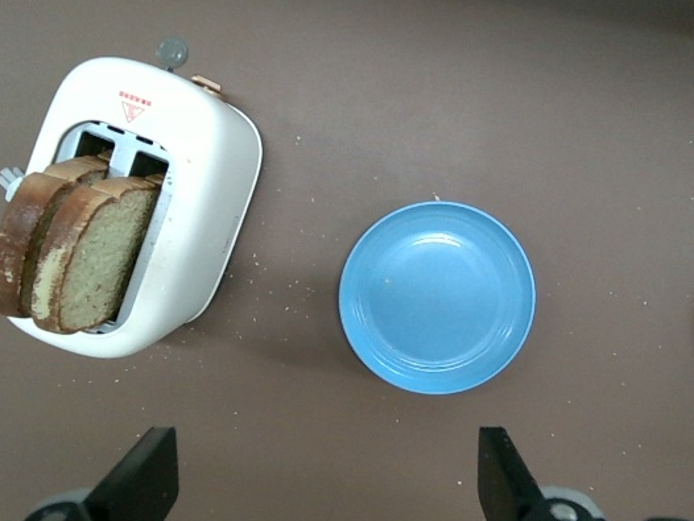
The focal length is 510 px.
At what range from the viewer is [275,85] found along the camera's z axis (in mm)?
515

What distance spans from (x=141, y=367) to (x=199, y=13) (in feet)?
1.217

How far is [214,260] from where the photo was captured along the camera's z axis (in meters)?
0.468

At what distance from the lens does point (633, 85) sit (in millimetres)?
511

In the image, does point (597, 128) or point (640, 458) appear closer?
point (597, 128)

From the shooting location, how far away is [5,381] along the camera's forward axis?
557 mm

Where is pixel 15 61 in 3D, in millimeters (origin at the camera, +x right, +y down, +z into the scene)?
(-335, -201, 515)

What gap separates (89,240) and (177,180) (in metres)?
0.078

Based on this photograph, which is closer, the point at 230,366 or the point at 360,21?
the point at 360,21

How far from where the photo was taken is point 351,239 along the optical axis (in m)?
0.533

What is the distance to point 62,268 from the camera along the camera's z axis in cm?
30.5

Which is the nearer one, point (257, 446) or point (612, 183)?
point (612, 183)

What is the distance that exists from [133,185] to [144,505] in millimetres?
267

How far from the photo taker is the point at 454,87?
0.513 metres

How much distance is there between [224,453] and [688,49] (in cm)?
64.8

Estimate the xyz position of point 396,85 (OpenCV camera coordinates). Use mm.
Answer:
(50, -179, 513)

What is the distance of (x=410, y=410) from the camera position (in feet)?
1.821

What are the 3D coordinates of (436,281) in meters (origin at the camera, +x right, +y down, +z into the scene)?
(0.093, 0.022, 0.530)

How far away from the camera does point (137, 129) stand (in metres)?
0.365

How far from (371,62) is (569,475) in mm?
494

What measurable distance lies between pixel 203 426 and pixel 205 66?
378mm
